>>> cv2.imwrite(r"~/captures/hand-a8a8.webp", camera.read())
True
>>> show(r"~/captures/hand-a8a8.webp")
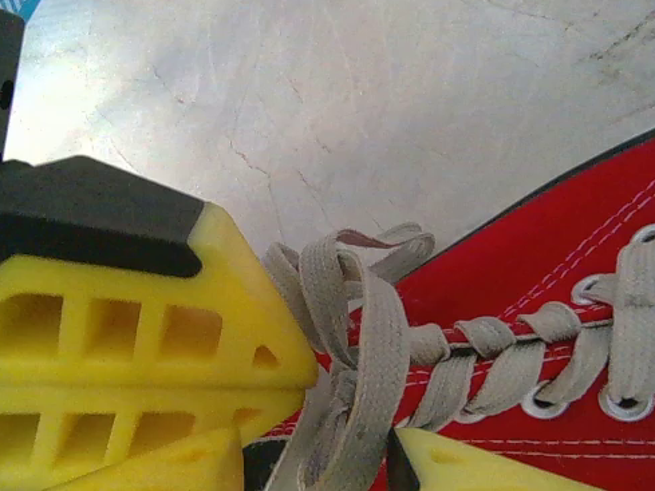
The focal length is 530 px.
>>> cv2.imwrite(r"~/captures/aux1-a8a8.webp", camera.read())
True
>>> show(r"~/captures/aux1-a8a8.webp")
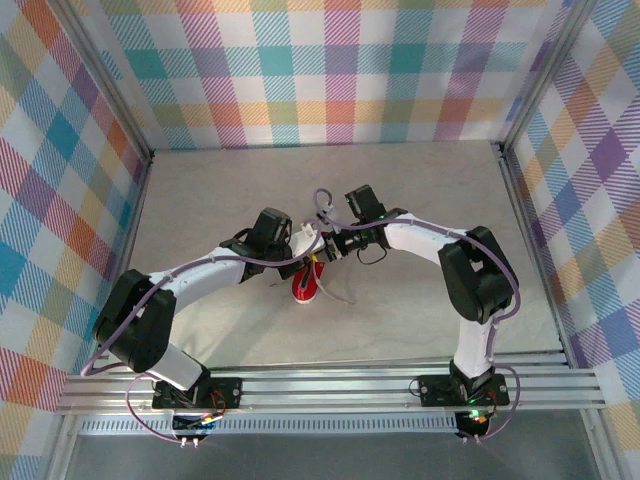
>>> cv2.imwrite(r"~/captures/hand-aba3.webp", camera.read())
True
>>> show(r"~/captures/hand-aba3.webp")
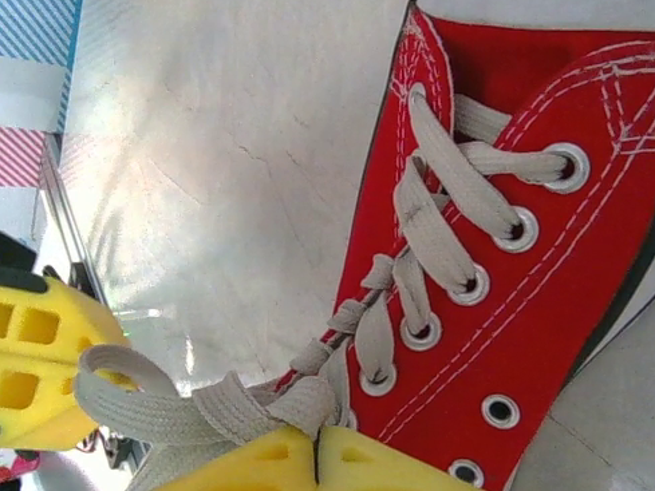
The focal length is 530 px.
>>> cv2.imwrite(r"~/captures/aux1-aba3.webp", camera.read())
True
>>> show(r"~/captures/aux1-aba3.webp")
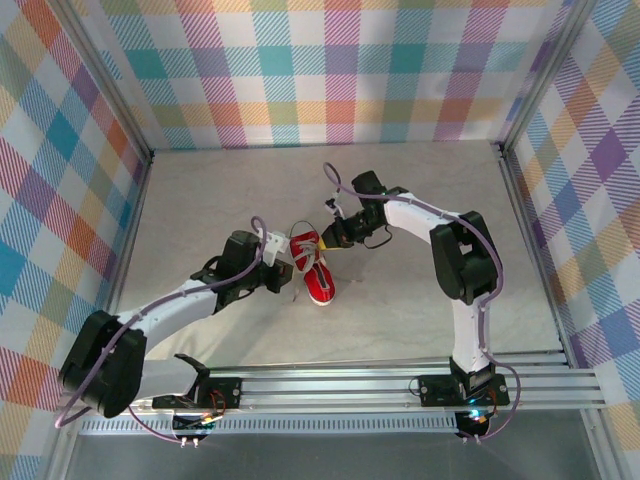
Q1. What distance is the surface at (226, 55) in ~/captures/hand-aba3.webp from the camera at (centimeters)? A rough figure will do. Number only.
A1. 28

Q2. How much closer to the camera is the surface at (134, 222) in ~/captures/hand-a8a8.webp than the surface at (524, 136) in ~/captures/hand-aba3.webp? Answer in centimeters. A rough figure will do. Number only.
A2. 3

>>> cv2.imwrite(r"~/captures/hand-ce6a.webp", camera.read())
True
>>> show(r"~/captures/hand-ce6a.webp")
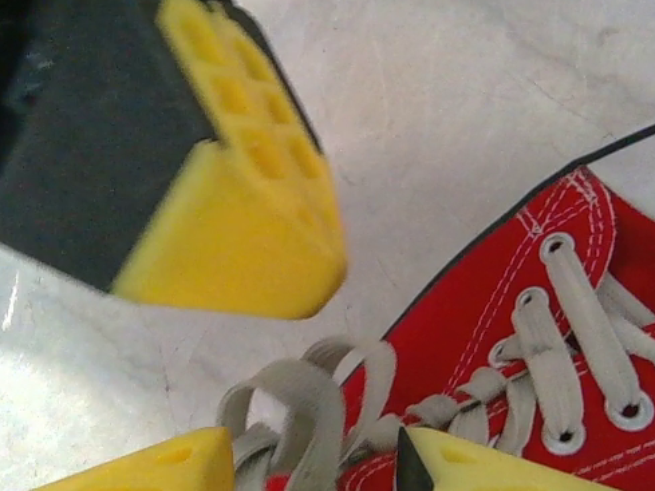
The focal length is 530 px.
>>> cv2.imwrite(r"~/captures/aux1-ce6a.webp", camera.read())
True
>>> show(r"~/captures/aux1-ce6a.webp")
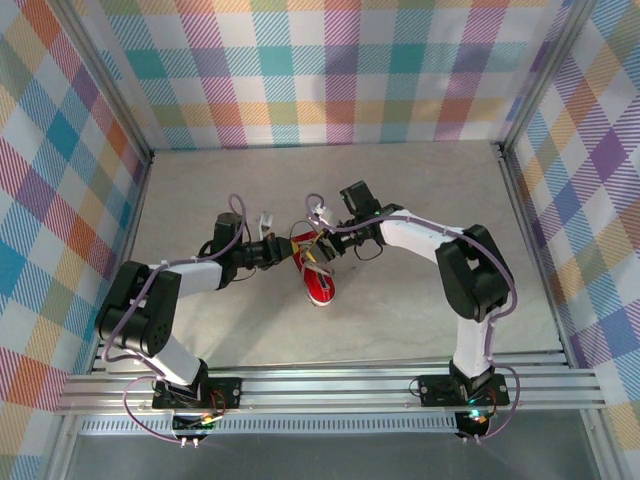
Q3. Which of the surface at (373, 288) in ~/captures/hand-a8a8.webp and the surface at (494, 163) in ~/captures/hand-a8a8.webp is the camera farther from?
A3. surface at (494, 163) in ~/captures/hand-a8a8.webp

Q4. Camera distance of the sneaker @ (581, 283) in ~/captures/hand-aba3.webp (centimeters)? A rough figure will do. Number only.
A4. 11

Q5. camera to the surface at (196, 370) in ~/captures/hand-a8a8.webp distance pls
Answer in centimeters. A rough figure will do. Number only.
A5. 9

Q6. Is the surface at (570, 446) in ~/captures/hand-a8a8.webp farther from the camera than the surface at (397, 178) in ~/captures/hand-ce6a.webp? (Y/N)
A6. N.

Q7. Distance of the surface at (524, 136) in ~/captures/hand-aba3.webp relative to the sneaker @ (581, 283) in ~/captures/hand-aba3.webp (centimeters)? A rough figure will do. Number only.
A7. 3

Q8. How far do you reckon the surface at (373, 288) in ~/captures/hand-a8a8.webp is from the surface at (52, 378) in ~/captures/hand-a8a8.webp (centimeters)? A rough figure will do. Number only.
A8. 6

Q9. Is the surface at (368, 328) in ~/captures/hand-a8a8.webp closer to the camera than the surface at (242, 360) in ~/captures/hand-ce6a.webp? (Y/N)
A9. Y.

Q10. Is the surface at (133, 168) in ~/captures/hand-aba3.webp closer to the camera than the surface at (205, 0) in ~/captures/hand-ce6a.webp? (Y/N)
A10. N.

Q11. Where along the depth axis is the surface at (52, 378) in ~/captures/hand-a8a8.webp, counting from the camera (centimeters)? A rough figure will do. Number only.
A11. 8

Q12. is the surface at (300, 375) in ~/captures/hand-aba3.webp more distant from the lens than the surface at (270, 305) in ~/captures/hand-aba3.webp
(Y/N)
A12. N.

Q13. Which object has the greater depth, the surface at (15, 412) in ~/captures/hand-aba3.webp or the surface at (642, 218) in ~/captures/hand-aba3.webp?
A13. surface at (15, 412) in ~/captures/hand-aba3.webp

